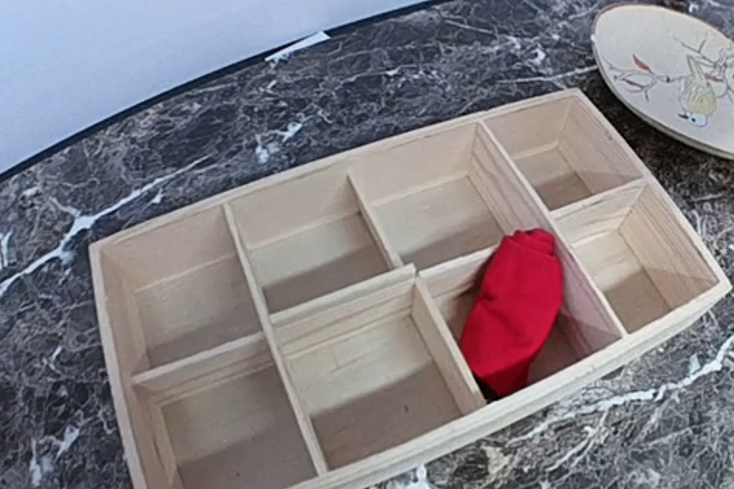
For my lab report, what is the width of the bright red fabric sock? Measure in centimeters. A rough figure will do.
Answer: It measures about 4 cm.
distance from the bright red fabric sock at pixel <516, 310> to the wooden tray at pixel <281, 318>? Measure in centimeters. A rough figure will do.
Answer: 11 cm or so.
